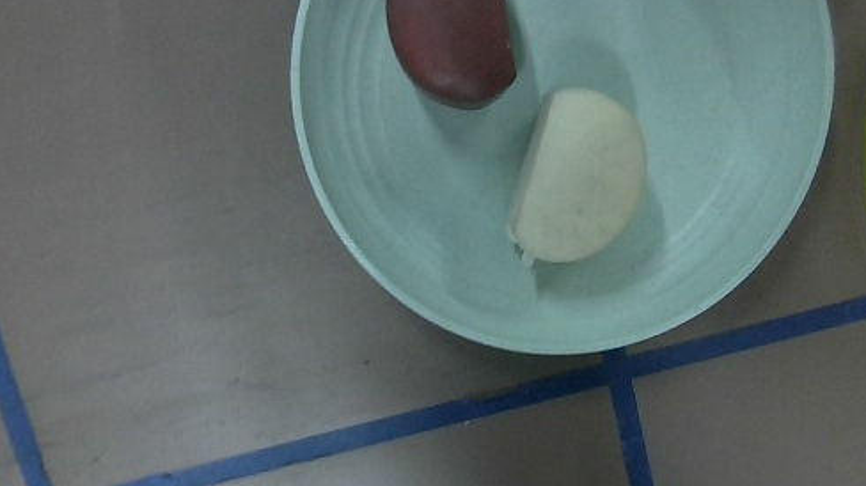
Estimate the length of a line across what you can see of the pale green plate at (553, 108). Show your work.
True span ≈ 19.6 cm
Opposite edges: (293, 108), (829, 108)
Span in pixels = 829 − 293 = 536 px
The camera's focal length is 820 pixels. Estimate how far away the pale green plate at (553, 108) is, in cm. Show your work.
Distance from the camera = focal length × true span / span in pixels = 820 × 19.6 / 536 = 30.0 cm
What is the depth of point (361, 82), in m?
0.31
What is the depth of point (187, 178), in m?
0.32
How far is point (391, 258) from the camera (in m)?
0.31
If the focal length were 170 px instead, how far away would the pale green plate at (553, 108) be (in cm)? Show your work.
Distance from the camera = focal length × true span / span in pixels = 170 × 19.6 / 536 = 6.2 cm
